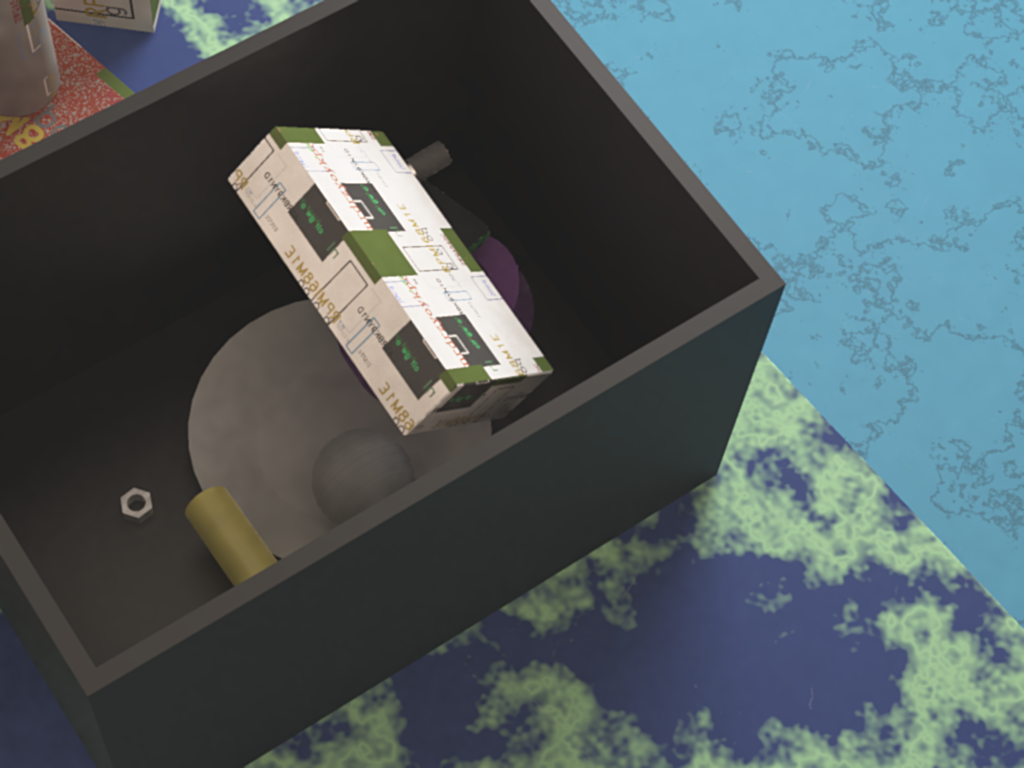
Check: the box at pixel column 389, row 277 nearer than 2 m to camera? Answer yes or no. Yes.
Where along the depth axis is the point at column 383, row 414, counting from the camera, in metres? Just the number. 1.190
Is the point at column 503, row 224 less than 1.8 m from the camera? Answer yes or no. Yes.
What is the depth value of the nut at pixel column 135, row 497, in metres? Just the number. 1.157
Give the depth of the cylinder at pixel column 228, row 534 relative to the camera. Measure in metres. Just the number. 1.100
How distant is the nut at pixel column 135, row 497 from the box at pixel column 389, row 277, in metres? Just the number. 0.251
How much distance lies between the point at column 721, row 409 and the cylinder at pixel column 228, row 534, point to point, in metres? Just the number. 0.270
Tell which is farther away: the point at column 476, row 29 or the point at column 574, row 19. point at column 574, row 19
